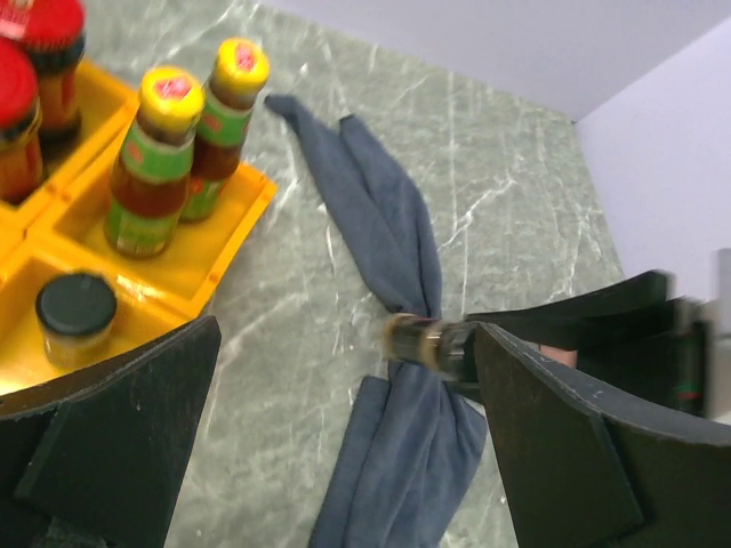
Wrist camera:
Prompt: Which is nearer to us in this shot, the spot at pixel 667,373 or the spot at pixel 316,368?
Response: The spot at pixel 667,373

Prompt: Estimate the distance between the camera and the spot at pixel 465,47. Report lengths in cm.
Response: About 70.3 centimeters

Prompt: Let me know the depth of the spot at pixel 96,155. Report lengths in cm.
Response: About 32.0 centimeters

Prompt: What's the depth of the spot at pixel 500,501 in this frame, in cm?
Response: About 49.4 centimeters

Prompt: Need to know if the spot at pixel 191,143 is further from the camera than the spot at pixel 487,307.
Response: No

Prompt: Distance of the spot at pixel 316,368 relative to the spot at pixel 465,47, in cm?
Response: About 56.5 centimeters

